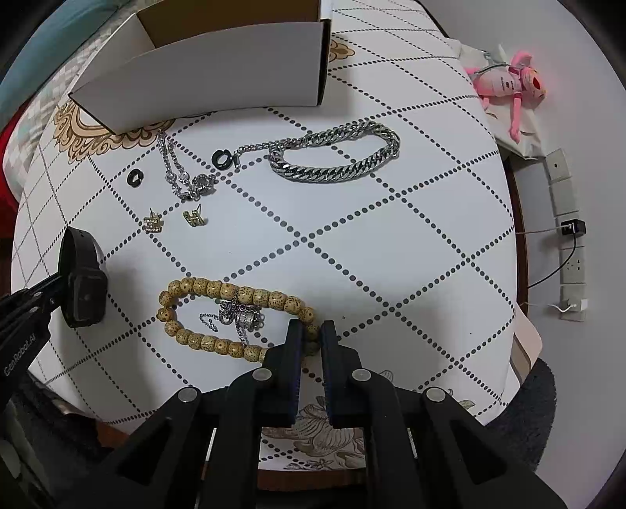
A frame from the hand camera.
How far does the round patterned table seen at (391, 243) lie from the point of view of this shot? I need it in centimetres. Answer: About 12.8 centimetres.
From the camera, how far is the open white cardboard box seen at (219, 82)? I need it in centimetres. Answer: About 12.3 centimetres.
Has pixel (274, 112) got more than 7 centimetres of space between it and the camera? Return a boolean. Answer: True
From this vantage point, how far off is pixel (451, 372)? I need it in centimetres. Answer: About 12.3 centimetres.
